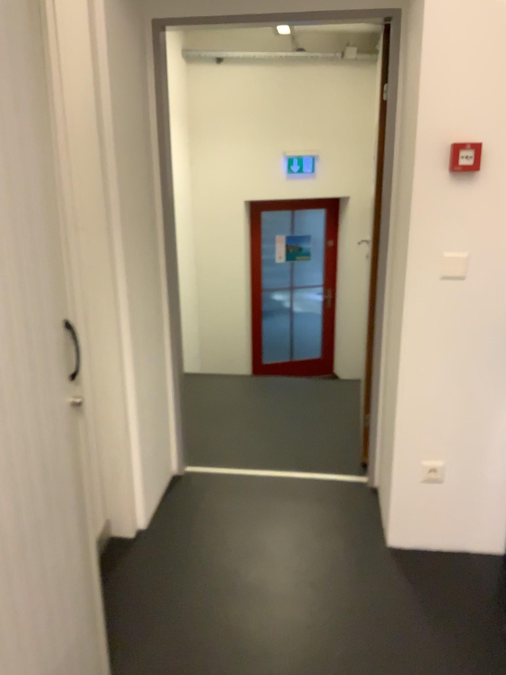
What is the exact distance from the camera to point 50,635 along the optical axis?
50.4 inches

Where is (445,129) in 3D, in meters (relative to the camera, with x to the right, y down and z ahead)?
(0.62, -0.64, 1.81)

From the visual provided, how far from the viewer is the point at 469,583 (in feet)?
6.83

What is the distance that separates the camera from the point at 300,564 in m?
2.19

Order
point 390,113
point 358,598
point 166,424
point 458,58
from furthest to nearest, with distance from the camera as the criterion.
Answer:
1. point 166,424
2. point 390,113
3. point 358,598
4. point 458,58

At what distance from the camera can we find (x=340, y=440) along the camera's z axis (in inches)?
123

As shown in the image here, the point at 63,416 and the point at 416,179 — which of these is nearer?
the point at 63,416

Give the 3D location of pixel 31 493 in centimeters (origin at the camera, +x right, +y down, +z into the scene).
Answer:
(-46, 34, 117)

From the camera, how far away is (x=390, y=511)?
7.43ft

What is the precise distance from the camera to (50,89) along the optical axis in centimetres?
118

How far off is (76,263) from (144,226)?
396 millimetres

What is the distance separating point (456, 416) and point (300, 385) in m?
1.87

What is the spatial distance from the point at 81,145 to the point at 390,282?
1284 millimetres

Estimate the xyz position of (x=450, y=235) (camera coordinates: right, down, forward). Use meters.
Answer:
(0.67, -0.32, 1.90)

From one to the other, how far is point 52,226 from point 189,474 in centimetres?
183

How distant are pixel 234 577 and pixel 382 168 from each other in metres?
1.70

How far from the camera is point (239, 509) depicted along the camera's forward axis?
2.53 metres

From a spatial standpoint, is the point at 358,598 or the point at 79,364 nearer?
the point at 79,364

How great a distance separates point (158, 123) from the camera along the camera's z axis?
2209 mm

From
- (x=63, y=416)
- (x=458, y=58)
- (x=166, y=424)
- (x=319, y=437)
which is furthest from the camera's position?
(x=319, y=437)

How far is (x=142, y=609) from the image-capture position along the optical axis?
1973 millimetres

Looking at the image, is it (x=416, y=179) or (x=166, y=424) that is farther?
(x=166, y=424)

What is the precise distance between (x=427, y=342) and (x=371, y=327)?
1.91 feet
